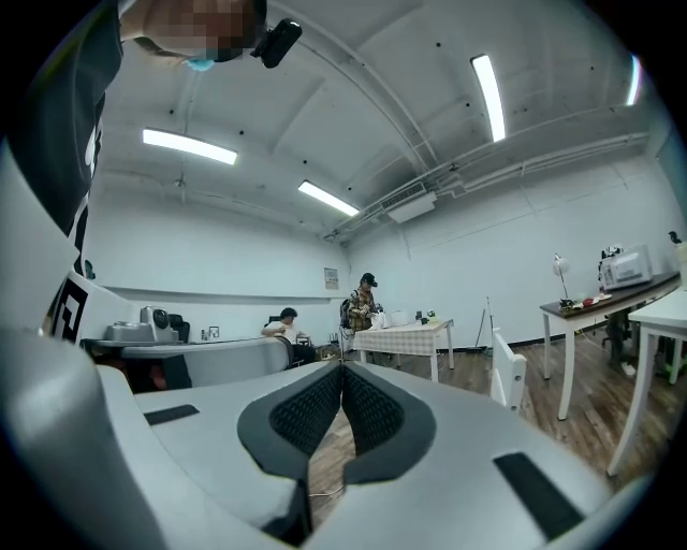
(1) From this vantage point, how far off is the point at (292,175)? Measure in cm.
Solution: 251.3
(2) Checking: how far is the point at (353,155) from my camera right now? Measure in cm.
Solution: 233.9
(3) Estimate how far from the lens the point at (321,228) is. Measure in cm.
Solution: 380.0
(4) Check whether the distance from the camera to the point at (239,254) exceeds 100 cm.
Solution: yep
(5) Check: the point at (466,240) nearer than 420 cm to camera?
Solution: yep
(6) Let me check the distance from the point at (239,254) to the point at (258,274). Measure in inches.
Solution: 20.1
